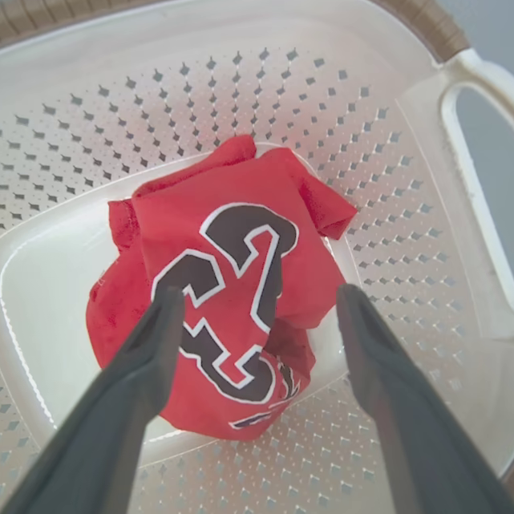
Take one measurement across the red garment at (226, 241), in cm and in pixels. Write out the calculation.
Actual size ≈ 17.7 cm
Opposite edges: (183, 429), (250, 137)
Apparent size = √((250 − 183)² + (429 − 137)²) = 300 px
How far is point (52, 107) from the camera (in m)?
0.174
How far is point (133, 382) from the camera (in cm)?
8.1
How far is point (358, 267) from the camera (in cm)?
28.2
